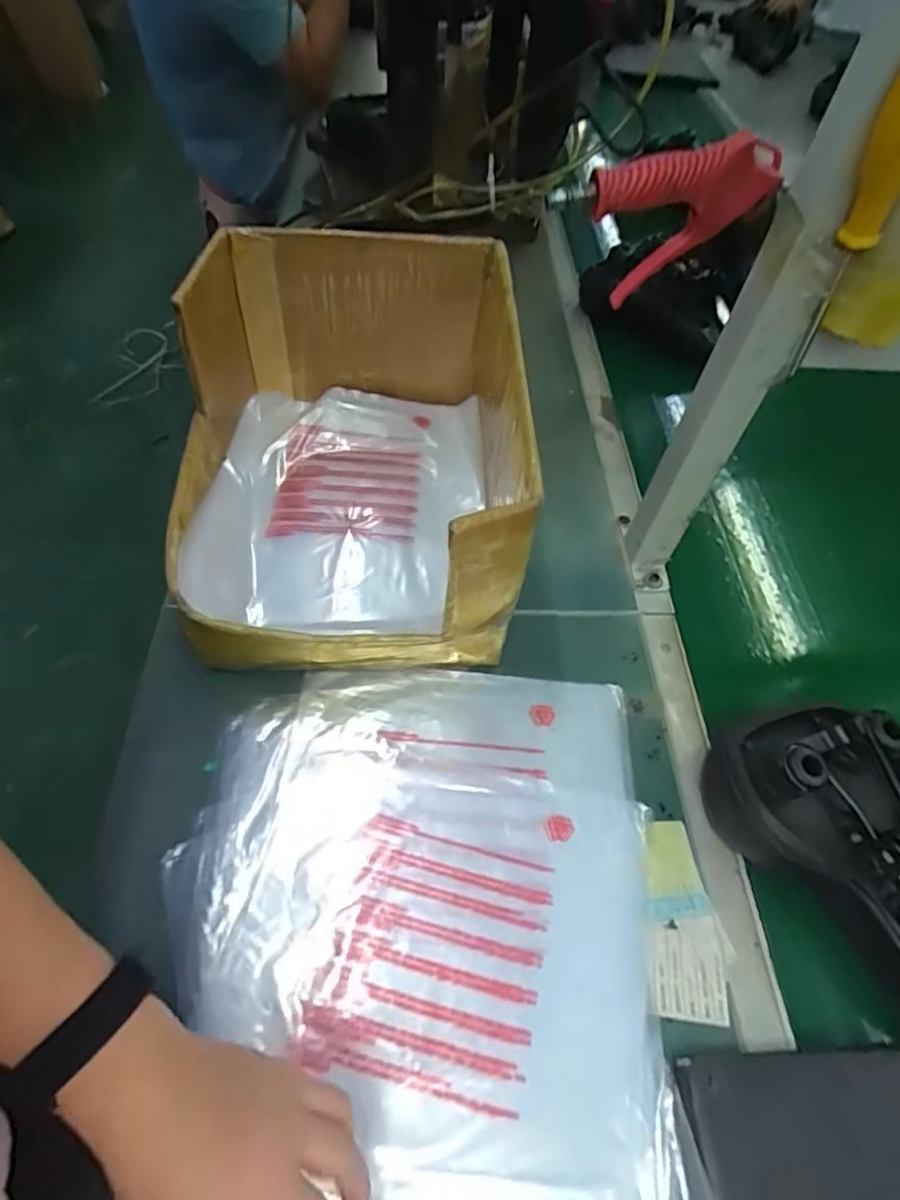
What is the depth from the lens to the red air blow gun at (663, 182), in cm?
41.7
